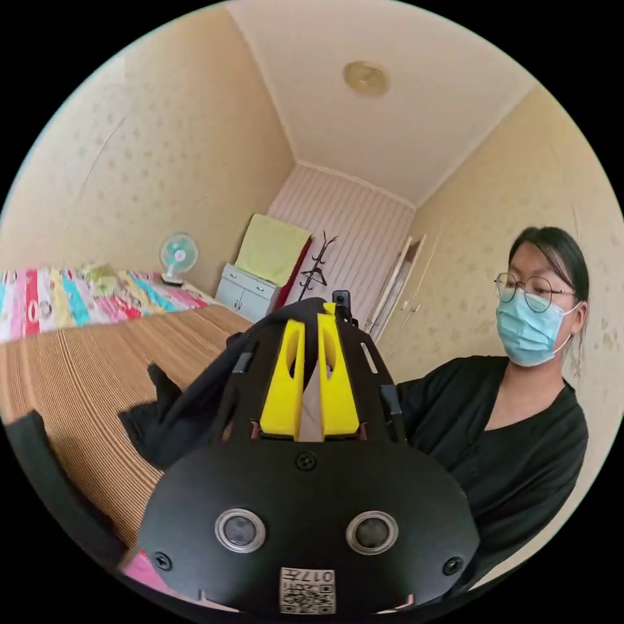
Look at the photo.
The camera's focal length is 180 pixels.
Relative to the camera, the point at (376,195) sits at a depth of 2.5 meters.
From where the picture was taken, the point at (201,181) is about 1.3 meters away.
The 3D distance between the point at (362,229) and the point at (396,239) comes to 0.6 meters.
